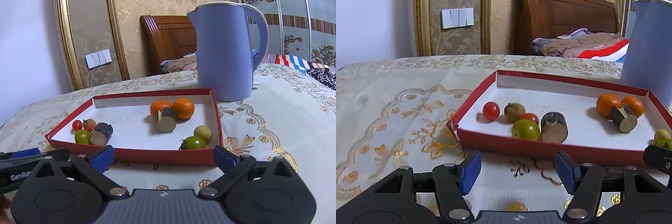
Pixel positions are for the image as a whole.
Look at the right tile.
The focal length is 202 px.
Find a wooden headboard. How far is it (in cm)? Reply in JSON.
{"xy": [561, 9], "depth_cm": 135.9}
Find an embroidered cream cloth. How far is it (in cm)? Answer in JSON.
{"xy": [386, 121], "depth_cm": 27.9}
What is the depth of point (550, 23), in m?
1.29
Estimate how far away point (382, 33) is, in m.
0.71
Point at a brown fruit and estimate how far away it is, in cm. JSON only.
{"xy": [514, 112], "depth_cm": 28.4}
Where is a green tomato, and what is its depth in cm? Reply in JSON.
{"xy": [526, 129], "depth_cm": 24.0}
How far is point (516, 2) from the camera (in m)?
1.16
